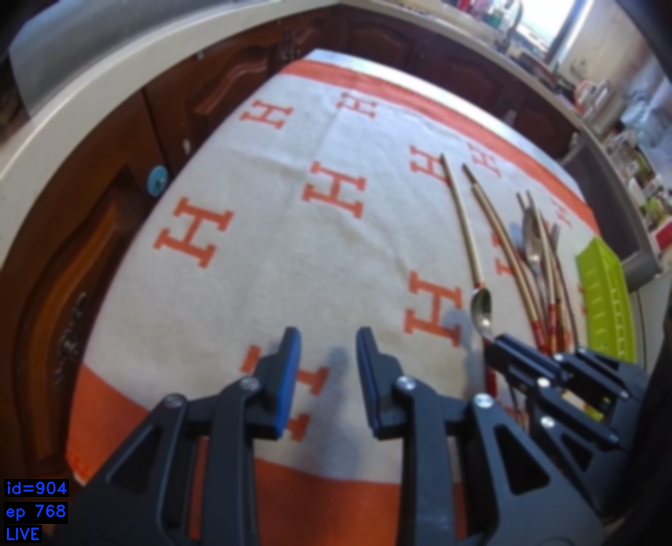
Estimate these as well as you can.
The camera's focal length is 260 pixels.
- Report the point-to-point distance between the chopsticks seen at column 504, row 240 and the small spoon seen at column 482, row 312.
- 10.1 centimeters
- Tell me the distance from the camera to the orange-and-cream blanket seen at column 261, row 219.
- 16.9 centimeters
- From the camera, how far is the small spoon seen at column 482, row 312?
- 14.7 centimeters
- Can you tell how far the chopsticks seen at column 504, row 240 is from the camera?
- 20.3 centimeters
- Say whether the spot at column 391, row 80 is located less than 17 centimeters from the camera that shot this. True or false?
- false
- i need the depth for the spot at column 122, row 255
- 22.4 centimeters
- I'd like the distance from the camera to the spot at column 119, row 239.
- 21.2 centimeters
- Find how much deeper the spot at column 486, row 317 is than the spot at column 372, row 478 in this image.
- 3.8 centimeters
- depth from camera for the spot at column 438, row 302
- 16.6 centimeters
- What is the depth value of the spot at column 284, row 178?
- 18.9 centimeters
